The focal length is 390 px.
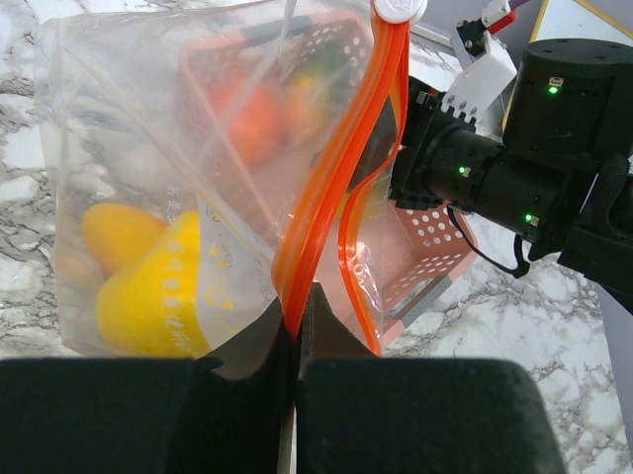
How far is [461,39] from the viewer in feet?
0.975

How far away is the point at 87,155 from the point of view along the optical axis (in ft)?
1.021

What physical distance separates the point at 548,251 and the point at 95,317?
32.0 cm

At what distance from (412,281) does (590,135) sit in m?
0.243

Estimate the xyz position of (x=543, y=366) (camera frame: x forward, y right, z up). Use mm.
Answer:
(581, 338, -189)

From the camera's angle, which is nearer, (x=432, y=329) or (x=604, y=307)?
(x=432, y=329)

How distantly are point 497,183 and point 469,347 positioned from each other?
0.311 m

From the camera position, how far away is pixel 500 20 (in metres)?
0.279

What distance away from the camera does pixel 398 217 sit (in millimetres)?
482

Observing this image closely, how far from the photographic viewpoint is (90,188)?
0.310 metres

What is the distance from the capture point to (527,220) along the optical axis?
0.255 m

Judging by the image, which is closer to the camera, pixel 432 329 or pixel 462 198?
pixel 462 198

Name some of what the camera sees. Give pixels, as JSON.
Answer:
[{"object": "orange zipper", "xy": [326, 178]}]

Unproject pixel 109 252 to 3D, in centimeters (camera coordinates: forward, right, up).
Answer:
(28.6, -15.7, -0.7)

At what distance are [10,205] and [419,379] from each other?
35.5cm

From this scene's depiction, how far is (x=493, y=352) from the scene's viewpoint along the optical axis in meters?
0.530

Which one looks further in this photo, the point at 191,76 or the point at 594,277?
the point at 191,76

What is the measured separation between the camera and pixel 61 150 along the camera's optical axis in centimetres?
30.6
